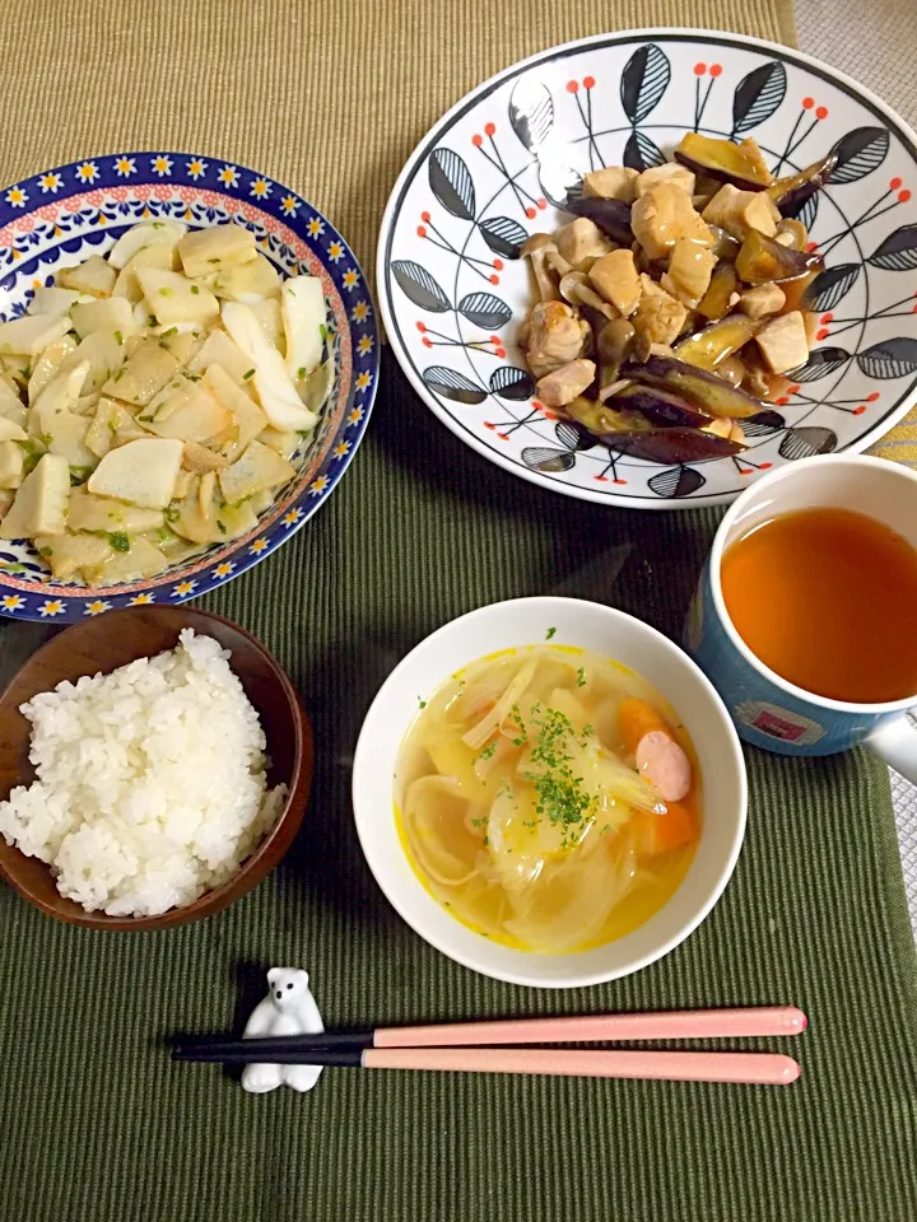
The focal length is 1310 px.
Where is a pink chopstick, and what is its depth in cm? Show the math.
Position in the image: (587, 1063)
Endpoints: (362, 1055), (797, 1071)
Size in the image = sqrt((797 - 362)**2 + (1071 - 1055)**2) = 435 px
True size ~ 15.0 cm
Depth = focal length * true size / size in the image = 1310 * 15.0 / 435 = 45.2 cm
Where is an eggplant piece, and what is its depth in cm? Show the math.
Position in the image: (694, 386)
Endpoints: (628, 363), (759, 410)
Size in the image = sqrt((759 - 628)**2 + (410 - 363)**2) = 139 px
True size ~ 5.5 cm
Depth = focal length * true size / size in the image = 1310 * 5.5 / 139 = 51.8 cm
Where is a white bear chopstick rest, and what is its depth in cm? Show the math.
Position in the image: (283, 1021)
Endpoints: (275, 1088), (292, 968)
Size in the image = sqrt((292 - 275)**2 + (1088 - 968)**2) = 121 px
True size ~ 4.3 cm
Depth = focal length * true size / size in the image = 1310 * 4.3 / 121 = 46.6 cm
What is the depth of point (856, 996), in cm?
46.2
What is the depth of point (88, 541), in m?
0.517
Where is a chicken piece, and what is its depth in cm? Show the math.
Position in the image: (666, 220)
Endpoints: (632, 209), (715, 239)
Size in the image = sqrt((715 - 632)**2 + (239 - 209)**2) = 88 px
True size ~ 3.6 cm
Depth = focal length * true size / size in the image = 1310 * 3.6 / 88 = 53.6 cm
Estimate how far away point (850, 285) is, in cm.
53.7
